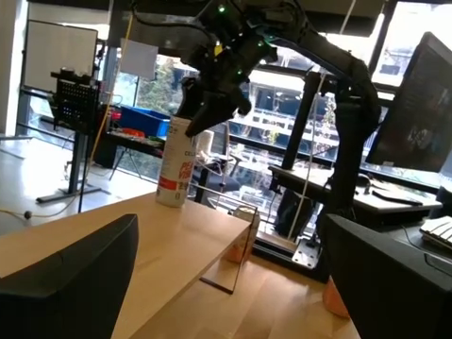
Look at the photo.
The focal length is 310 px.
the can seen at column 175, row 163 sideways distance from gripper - left 2.0 in
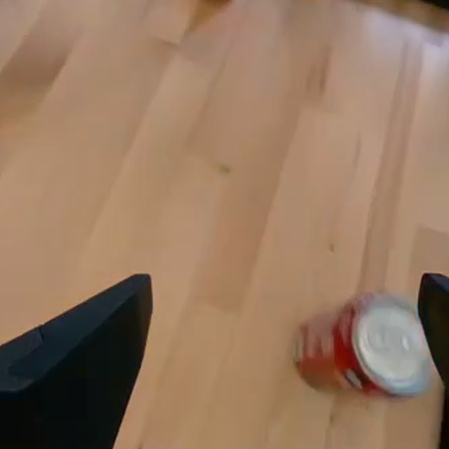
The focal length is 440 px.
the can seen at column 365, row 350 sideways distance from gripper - right 2.4 in
